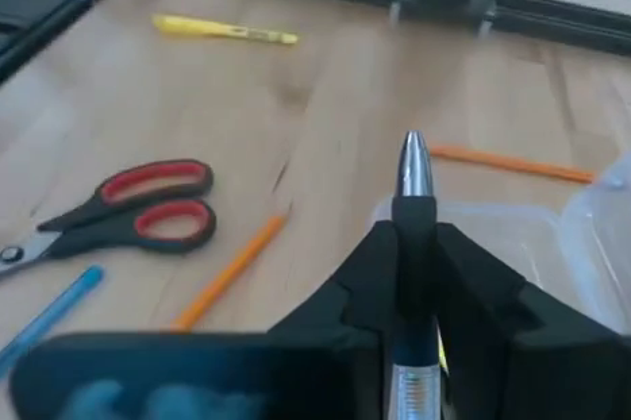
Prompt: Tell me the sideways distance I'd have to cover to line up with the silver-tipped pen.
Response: Left by 0.001 m.

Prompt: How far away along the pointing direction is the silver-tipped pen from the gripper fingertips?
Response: 0.007 m.

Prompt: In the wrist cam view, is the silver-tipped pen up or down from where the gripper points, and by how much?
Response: Up by 0.019 m.

